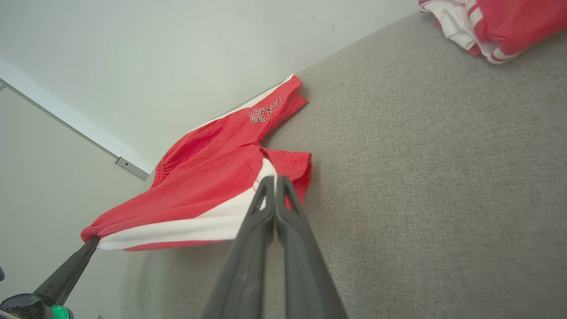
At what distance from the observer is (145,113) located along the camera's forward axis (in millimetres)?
838

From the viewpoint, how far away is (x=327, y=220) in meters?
0.169

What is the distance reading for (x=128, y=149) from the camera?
1085 millimetres

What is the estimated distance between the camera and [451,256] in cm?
11.5

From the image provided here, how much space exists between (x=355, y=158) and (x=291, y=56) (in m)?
0.436

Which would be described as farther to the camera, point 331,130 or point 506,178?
point 331,130

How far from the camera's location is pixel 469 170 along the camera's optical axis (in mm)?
133

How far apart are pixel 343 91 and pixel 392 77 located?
2.05 inches

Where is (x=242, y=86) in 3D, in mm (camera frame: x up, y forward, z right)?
(214, 639, -116)

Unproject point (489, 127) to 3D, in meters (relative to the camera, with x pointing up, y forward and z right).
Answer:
(0.021, 0.140, 0.139)

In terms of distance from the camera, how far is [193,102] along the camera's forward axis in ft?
2.407

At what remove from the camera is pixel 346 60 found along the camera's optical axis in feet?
0.999

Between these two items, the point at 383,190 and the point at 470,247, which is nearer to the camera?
the point at 470,247

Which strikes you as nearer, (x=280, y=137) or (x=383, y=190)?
(x=383, y=190)

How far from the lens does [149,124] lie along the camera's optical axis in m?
0.886

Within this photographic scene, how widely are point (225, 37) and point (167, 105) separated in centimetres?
37.8

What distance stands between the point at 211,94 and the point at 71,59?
0.516 m

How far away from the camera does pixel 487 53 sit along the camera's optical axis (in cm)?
16.1

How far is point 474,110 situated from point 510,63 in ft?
0.172

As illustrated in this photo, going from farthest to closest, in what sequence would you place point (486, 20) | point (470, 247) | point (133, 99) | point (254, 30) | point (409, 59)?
point (133, 99) > point (254, 30) > point (409, 59) > point (486, 20) > point (470, 247)

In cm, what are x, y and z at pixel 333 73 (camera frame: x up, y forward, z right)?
(11.6, 29.6, 7.0)

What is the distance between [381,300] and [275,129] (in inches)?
8.48

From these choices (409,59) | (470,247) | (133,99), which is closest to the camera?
(470,247)
